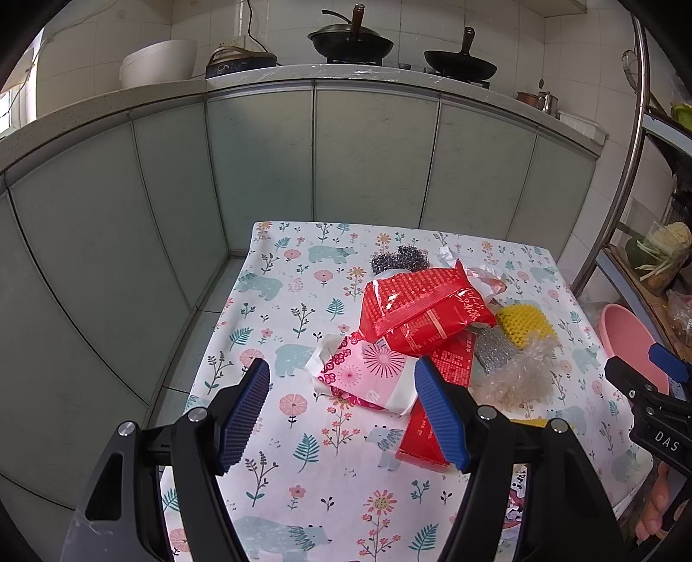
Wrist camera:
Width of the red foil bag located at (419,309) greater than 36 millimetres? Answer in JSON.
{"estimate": true}
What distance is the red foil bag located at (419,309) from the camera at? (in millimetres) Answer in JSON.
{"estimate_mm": 213}
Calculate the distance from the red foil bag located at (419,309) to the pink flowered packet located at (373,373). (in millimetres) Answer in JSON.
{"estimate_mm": 66}
